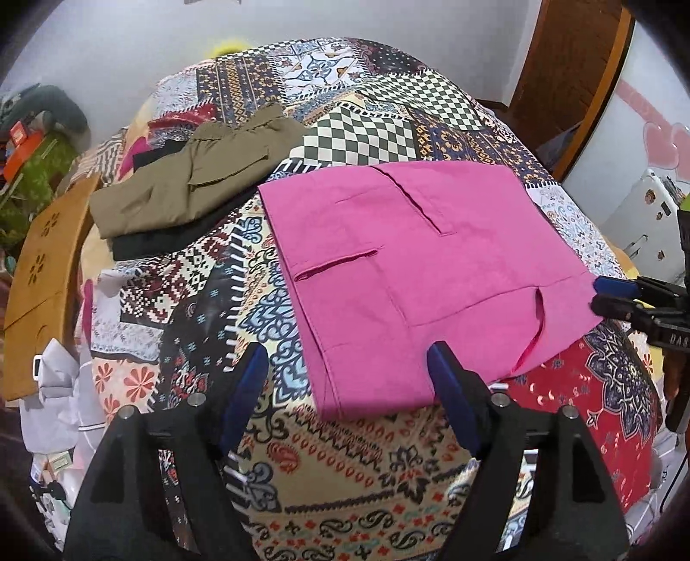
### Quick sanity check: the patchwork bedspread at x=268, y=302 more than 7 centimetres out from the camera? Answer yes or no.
yes

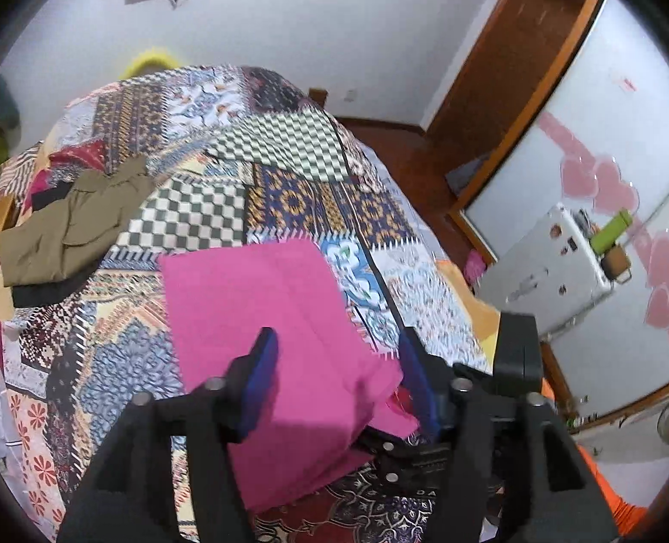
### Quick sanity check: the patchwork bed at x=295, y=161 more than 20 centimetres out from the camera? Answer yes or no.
yes

